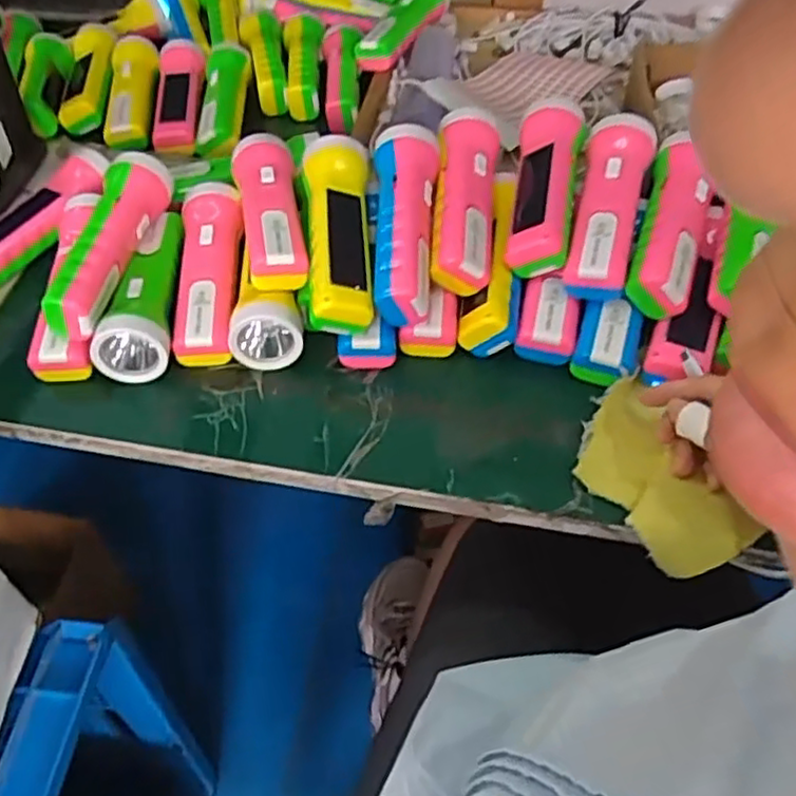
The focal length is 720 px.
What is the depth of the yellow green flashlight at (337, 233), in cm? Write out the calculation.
Opposite edges: (334, 135), (340, 333)
True span: about 14.8 cm
Span in pixels = sqrt((340 - 334)^2 + (333 - 135)^2) = 198 px
Depth = focal length * true span / span in pixels = 720 * 14.8 / 198 = 53.8 cm
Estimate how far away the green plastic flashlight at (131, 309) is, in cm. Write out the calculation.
Opposite edges: (161, 215), (143, 384)
True span: about 13.4 cm
Span in pixels = sqrt((161 - 143)^2 + (384 - 215)^2) = 170 px
Depth = focal length * true span / span in pixels = 720 * 13.4 / 170 = 56.8 cm
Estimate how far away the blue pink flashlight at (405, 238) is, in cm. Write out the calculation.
Opposite edges: (405, 123), (405, 326)
True span: about 15.4 cm
Span in pixels = 326 - 123 = 203 px
Depth = focal length * true span / span in pixels = 720 * 15.4 / 203 = 54.6 cm
